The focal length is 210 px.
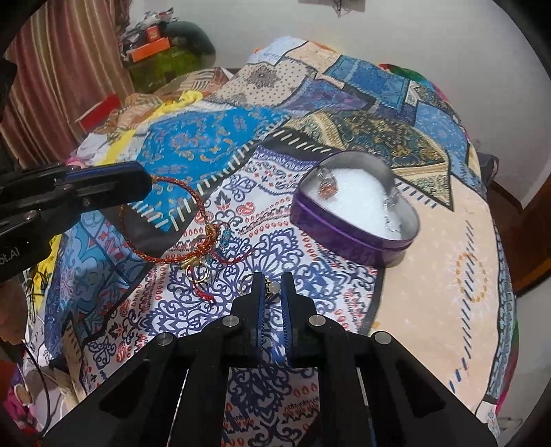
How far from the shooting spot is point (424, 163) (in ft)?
0.717

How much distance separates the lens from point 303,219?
0.157m

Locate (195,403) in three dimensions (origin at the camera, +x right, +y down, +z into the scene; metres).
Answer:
(-0.019, 0.047, 0.039)

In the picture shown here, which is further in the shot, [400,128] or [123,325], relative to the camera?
[400,128]

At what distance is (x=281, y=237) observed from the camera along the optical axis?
0.161 meters

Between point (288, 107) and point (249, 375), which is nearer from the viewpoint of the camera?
point (249, 375)

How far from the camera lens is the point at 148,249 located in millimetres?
170

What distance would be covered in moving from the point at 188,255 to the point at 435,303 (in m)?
0.209

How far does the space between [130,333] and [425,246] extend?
25.5cm

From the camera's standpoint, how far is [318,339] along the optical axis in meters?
0.069

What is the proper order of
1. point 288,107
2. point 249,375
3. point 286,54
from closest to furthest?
1. point 249,375
2. point 288,107
3. point 286,54

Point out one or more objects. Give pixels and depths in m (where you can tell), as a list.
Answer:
- bedspread (214, 144): 0.255 m
- bracelet (179, 227)
- heart tin (355, 220)

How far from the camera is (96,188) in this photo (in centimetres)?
7.5

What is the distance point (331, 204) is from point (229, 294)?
0.317ft

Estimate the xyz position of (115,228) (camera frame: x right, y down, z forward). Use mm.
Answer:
(-159, 1, 182)

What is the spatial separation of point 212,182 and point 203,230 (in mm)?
49

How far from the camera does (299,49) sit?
1.703 feet

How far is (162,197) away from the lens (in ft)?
0.617
